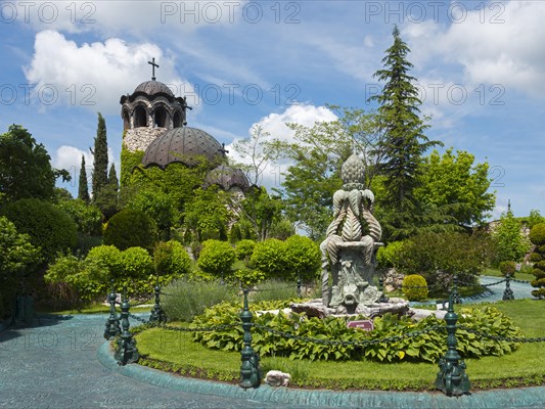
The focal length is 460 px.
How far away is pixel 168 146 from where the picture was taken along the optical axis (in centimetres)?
3841

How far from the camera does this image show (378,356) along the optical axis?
24.7ft

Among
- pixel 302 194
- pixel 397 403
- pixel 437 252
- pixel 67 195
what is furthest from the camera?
pixel 67 195

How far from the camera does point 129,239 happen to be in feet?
63.4

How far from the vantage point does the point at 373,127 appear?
2579cm

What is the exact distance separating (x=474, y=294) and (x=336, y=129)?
11861 mm

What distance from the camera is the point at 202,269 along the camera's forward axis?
1910cm

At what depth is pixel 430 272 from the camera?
18637 millimetres

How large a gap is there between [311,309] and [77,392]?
16.7 feet

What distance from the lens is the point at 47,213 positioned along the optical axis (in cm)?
1457

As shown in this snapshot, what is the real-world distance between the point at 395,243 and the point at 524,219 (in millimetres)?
22092

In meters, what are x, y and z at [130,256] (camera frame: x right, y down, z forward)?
(-5.18, 1.88, 16.73)

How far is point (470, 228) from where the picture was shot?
36.9 metres

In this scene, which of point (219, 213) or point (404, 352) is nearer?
point (404, 352)

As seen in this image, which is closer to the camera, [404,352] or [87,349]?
[404,352]

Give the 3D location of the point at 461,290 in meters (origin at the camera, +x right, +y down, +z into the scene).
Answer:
(8.12, 3.71, 20.07)

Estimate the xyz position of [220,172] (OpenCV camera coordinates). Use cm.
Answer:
(-412, -254, 3638)

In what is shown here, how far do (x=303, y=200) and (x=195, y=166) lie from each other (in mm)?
12295

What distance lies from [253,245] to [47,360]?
1502cm

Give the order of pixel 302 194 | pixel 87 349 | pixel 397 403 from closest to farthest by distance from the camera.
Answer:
pixel 397 403 → pixel 87 349 → pixel 302 194

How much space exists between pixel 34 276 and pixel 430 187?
32433 mm

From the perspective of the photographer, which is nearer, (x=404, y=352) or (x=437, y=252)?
(x=404, y=352)

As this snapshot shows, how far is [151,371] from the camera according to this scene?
7130mm
